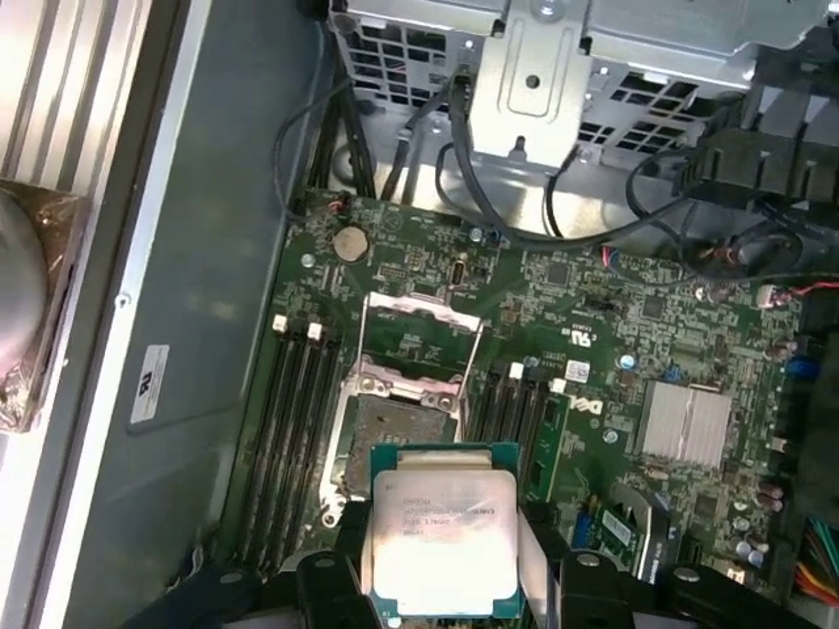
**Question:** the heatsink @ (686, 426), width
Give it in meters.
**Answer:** 0.047

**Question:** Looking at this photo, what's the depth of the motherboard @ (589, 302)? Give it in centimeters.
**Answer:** 30.3

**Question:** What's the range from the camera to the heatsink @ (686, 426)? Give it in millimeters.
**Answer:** 290

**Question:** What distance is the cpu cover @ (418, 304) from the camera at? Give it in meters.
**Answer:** 0.307

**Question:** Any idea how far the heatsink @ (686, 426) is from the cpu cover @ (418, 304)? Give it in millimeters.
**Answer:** 166

